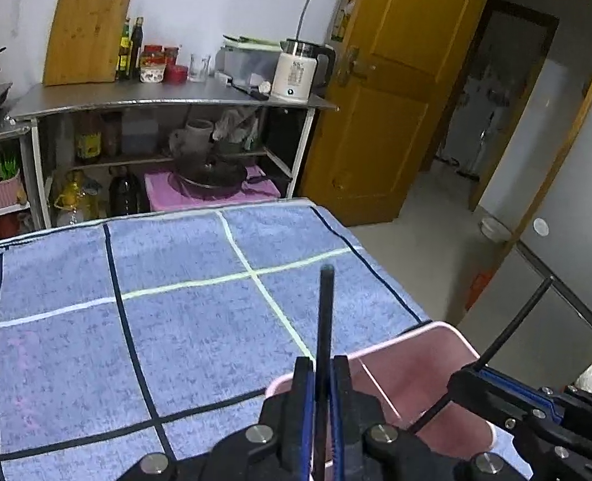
Input: Determine whether pixel 422,463 is located at a distance greater than 30 mm from the camera.
Output: yep
Input: depth of pixel 134,403
Answer in millimetres. Leave out the unit.
Output: 250
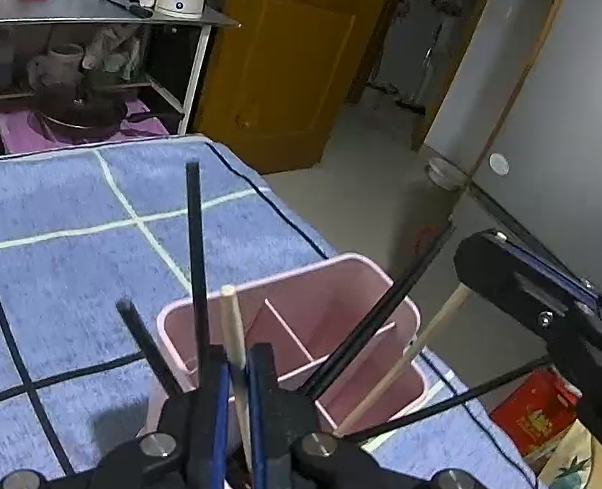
Input: Determine whether pixel 372,57 is located at a distance greater than 2000 mm from the camera.
Output: yep
Input: depth of pixel 162,73
Answer in millimetres. Leave out the unit.
Output: 1475
